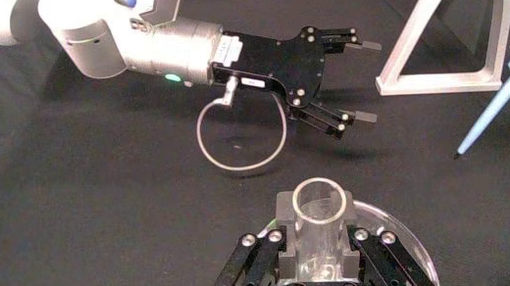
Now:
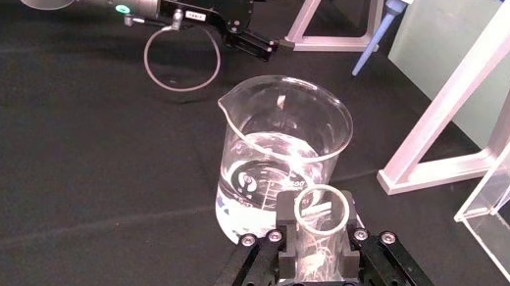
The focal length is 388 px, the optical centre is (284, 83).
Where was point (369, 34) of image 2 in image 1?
[488, 72]
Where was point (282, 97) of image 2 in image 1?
hidden
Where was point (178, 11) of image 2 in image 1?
[233, 79]
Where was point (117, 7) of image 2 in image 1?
[166, 76]
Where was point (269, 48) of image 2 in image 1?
[341, 125]
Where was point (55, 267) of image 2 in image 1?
out of view
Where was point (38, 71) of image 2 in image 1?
[104, 134]
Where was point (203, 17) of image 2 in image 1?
[262, 83]
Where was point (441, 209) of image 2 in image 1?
out of view
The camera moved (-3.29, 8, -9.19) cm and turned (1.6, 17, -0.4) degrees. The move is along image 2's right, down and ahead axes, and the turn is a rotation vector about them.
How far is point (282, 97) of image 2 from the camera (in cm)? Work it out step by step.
Same point in image 1: hidden, so can't triangulate
Estimated depth ~ 32.0 cm
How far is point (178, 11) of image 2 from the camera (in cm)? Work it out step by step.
Same point in image 1: (233, 79)
Lens distortion: small
Corrected for the turn = (233, 79) rotated by (-1.6, -17, 0.4) degrees = (107, 89)
Disparity in y = 89 - 11 = 78 px
Pixels from centre = 89 - 83 = 6 px
Depth = (focal length * move down - pixels from centre * move ahead) / disparity = (388 * 8 - 6 * (-9.19)) / 78 = (3104 - (-55.14)) / 78 = 3159.14 / 78 = 40.5 cm
